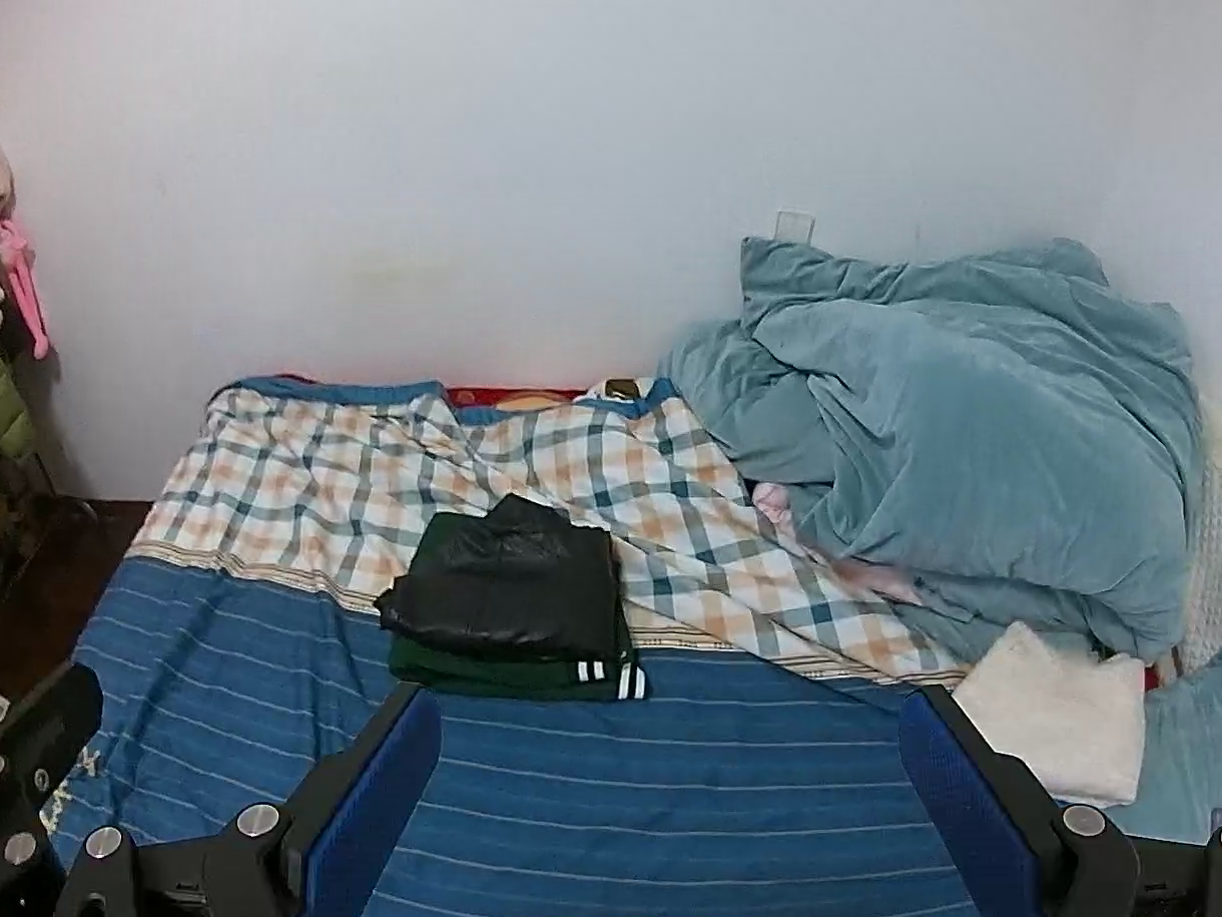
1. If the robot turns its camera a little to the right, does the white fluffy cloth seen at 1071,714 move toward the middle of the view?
yes
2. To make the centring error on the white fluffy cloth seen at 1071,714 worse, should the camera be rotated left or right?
left
